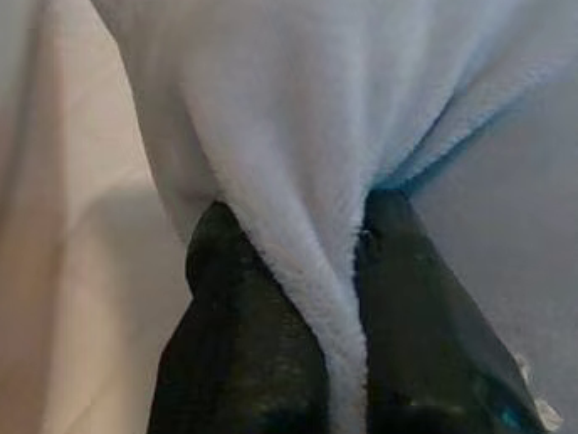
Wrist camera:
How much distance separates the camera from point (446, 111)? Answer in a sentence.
Point (446, 111) lies at roughly 9.8 cm from the camera.
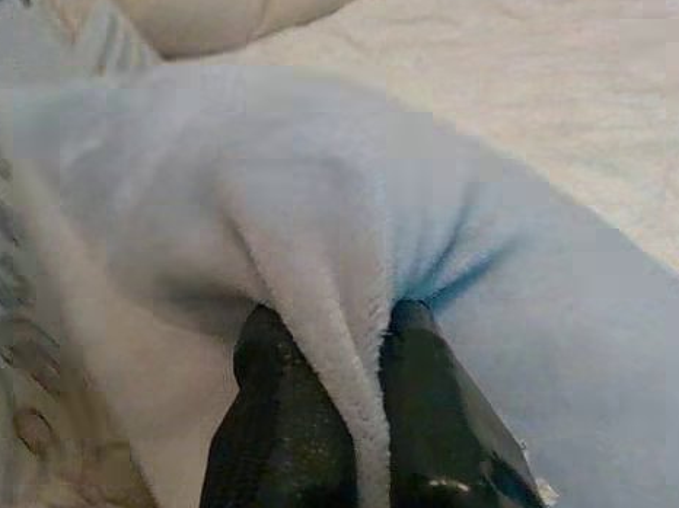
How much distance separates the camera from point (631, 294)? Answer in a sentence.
Point (631, 294) lies at roughly 11.0 cm from the camera.
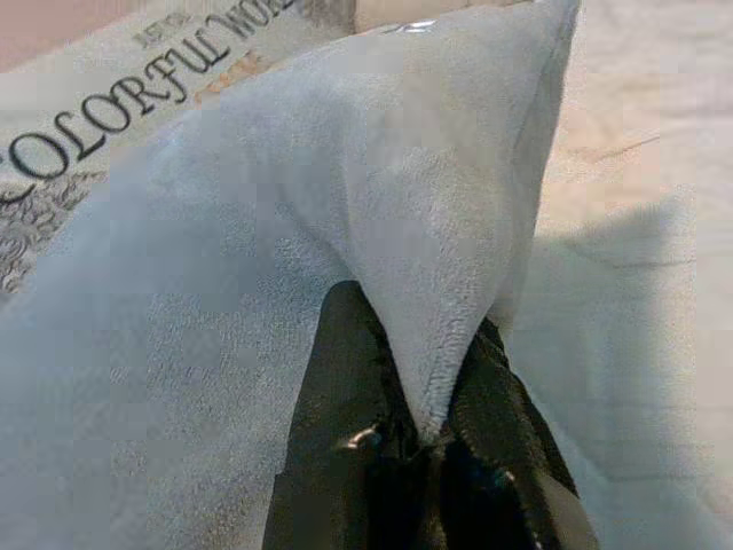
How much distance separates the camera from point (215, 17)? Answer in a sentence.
Point (215, 17) lies at roughly 69.7 cm from the camera.
